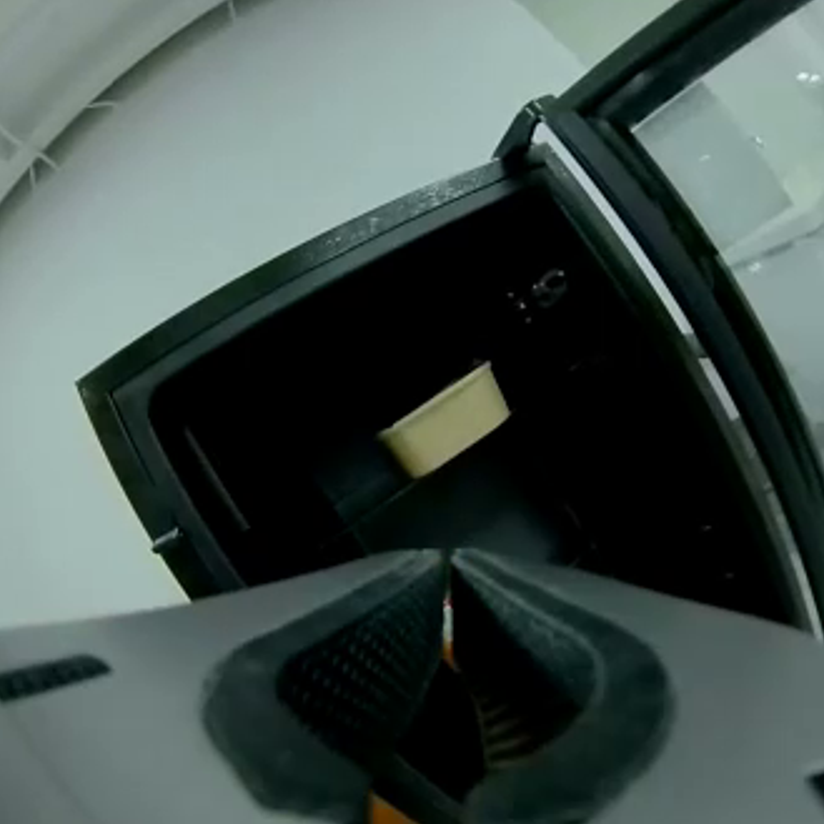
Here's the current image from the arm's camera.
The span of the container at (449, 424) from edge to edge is 4.7 cm.
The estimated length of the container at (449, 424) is 9.8 cm.
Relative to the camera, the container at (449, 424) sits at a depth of 28.5 cm.
